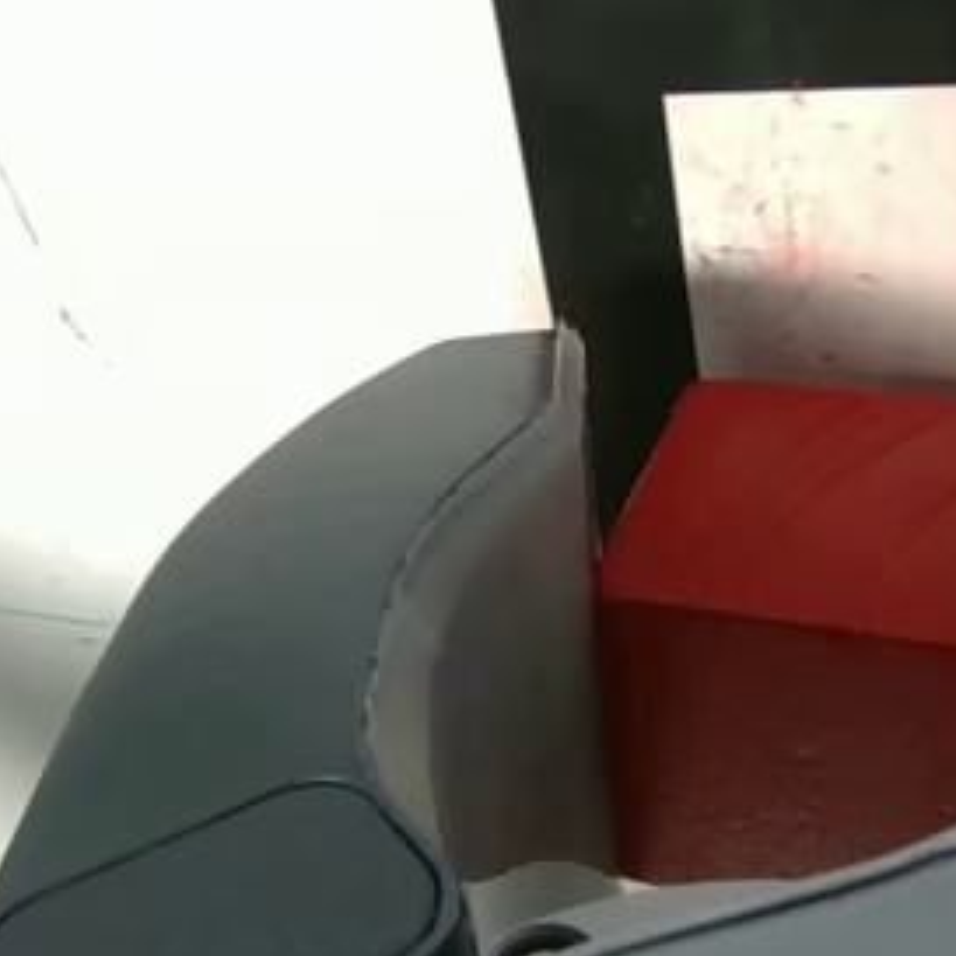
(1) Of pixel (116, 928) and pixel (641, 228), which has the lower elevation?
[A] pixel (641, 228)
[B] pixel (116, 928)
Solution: A
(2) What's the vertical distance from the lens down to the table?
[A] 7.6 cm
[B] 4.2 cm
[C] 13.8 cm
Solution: C
